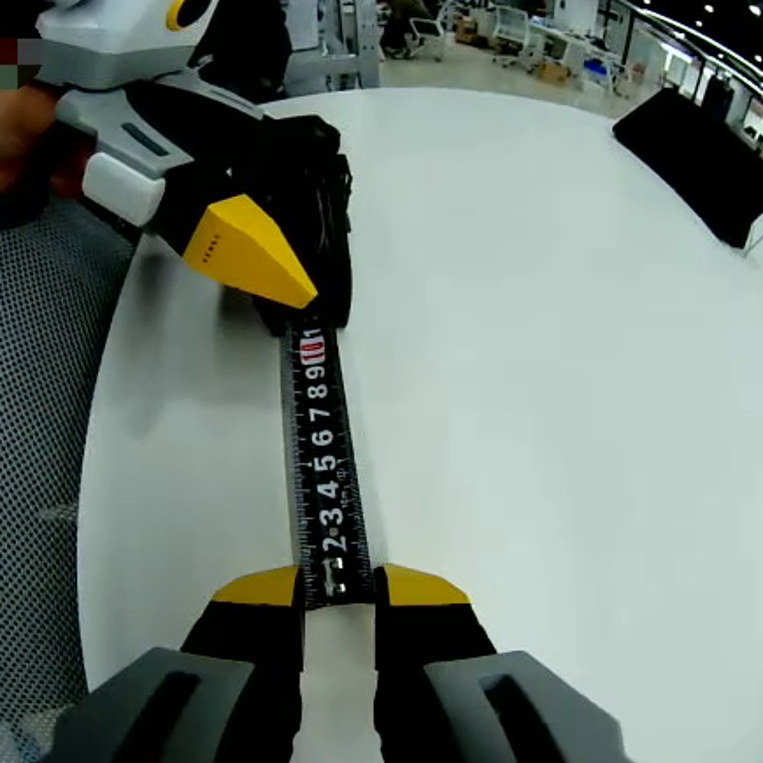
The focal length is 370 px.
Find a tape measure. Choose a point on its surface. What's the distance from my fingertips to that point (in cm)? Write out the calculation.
Where the fingertips would meet: pixel (351, 550), depth: about 12.5 cm
Tape measure: pixel (330, 541), depth: about 11.0 cm
Ahead = object depth - fingertip depth = 11.0 - 12.5 = -1.5 cm
Right of the fingertips: about -0.7 cm
Down from the fingertips: about -1.1 cm
Distance = sqrt(ahead^2 + right^2 + down^2) = sqrt((-1.5)^2 + (-0.7)^2 + (-1.1)^2) = 2.0 cm
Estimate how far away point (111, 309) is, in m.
0.228
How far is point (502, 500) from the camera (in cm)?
13.5
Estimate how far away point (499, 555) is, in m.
0.125
